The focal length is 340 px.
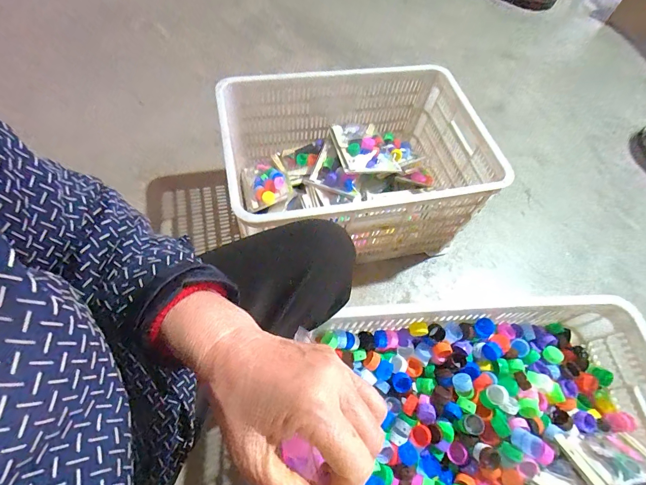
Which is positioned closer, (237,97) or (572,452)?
(572,452)

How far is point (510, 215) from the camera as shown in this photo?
105.5 centimetres

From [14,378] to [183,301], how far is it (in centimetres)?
11.3

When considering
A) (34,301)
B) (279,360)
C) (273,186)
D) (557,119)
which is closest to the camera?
(34,301)

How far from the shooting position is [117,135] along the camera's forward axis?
1099 millimetres

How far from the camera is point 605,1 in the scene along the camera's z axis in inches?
69.79

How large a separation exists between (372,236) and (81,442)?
0.691 meters

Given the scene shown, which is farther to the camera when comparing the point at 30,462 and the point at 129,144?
the point at 129,144

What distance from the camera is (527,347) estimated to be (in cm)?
64.5

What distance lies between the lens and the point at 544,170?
1.115 meters

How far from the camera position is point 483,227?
102.6 centimetres

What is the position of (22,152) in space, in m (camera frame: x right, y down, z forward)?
(-0.217, -0.065, 0.249)

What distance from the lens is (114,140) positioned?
1.097 m

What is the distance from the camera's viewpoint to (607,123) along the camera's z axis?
1.329 metres

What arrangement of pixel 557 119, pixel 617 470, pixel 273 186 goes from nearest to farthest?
pixel 617 470 → pixel 273 186 → pixel 557 119

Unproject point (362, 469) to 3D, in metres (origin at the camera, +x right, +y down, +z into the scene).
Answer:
(0.022, 0.125, 0.189)

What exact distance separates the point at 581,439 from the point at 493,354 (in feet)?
0.595

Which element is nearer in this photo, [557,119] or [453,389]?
[453,389]

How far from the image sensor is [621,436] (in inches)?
22.42

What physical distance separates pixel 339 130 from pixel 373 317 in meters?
0.577

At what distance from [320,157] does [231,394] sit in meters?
0.800

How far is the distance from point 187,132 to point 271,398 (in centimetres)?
109.8

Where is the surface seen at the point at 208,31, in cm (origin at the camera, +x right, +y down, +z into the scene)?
(-44.2, -80.9, 131.9)
